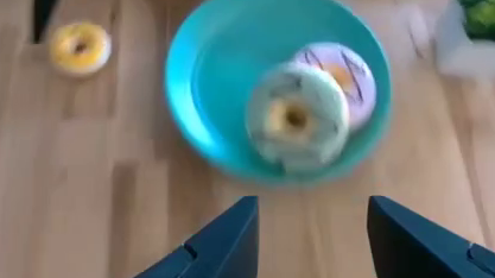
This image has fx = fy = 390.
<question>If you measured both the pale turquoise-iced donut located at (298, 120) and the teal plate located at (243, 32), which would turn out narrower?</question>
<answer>the pale turquoise-iced donut</answer>
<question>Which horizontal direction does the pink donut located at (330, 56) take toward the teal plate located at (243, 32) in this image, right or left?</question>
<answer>left</answer>
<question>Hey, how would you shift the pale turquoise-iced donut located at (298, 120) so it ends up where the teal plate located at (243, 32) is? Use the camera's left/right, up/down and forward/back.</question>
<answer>1.9 in left, then 3.4 in up, then 2.5 in forward</answer>
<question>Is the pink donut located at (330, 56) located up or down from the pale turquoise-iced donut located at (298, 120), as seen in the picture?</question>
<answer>up</answer>
